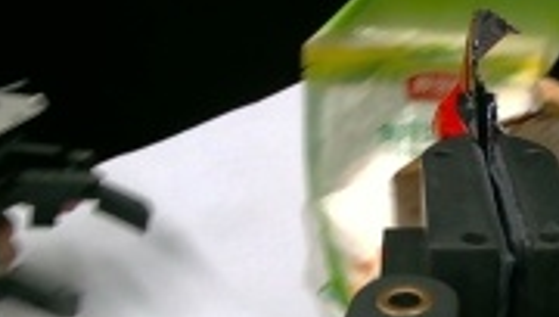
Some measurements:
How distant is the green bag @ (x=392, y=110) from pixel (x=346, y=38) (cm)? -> Close to 5.0 centimeters.
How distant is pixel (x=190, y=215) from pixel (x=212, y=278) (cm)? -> Close to 7.9 centimeters.
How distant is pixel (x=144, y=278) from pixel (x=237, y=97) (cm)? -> Close to 97.4 centimeters.
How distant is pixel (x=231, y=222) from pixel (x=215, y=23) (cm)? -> Close to 89.3 centimeters.
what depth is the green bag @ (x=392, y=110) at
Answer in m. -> Its depth is about 0.365 meters.
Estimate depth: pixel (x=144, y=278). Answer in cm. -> Maybe 51.1 centimeters.
